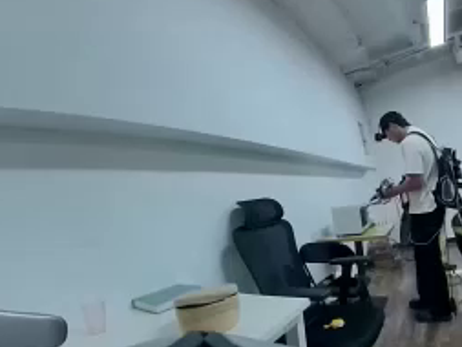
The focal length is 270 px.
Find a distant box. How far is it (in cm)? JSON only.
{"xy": [207, 309], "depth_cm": 72.9}
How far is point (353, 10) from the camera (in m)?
2.912
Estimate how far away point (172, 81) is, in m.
1.253
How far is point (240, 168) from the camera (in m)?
1.778
